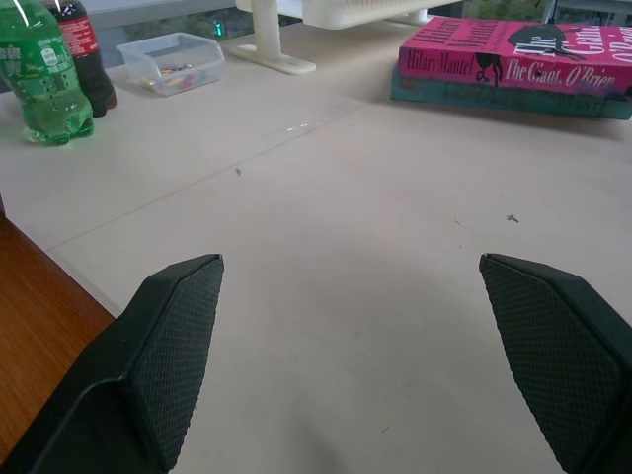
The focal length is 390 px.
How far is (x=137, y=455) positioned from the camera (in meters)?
0.062

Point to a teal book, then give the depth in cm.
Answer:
[494,96], 39.5 cm

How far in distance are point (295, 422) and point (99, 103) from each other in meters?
0.400

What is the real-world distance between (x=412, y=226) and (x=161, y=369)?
210 millimetres

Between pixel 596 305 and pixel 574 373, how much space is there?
1.2 centimetres

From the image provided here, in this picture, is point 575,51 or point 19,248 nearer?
point 19,248

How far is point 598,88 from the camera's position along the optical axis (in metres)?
0.343

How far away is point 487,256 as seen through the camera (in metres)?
0.104

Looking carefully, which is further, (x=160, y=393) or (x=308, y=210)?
(x=308, y=210)

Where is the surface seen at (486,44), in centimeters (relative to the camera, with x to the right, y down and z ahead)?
(16.7, -19.2, 38.0)

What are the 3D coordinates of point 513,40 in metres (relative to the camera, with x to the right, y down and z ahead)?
(0.197, -0.199, 0.387)

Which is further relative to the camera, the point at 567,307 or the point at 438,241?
the point at 438,241

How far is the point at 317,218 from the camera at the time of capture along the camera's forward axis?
0.262 metres

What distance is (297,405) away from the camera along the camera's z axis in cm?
16.1

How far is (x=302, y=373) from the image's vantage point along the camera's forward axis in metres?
0.172

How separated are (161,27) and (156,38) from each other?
0.338 metres

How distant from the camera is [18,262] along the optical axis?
9.02 inches

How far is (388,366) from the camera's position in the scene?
173 mm
